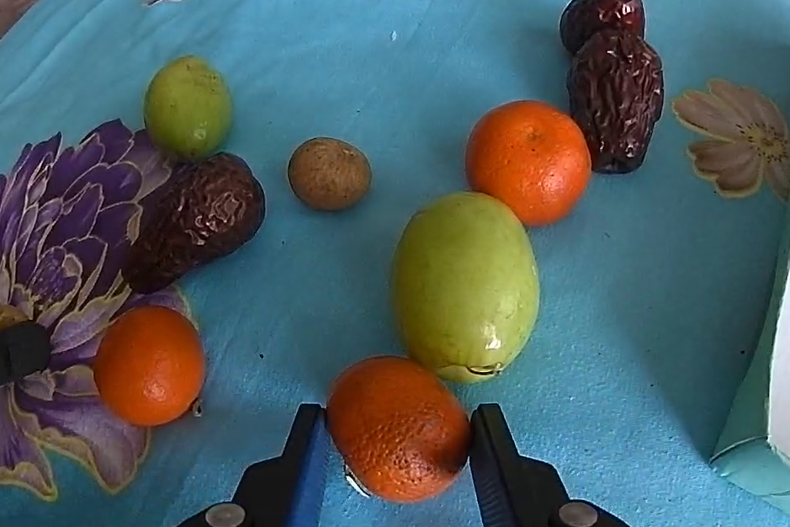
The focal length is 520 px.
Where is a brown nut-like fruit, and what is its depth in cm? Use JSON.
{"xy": [330, 173], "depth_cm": 15.6}
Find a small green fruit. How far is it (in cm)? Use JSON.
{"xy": [188, 106], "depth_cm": 17.8}
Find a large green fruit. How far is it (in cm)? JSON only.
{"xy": [464, 290], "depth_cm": 11.8}
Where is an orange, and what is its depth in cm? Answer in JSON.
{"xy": [401, 428], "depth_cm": 10.7}
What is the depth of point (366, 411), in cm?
11.0
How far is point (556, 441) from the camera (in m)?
0.12
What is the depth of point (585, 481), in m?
0.12
